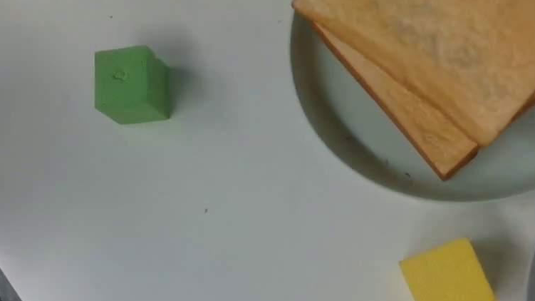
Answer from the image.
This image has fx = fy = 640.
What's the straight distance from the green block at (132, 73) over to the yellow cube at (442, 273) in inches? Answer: ~8.2in
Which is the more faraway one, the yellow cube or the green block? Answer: The green block
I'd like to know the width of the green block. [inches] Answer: ~1.7in
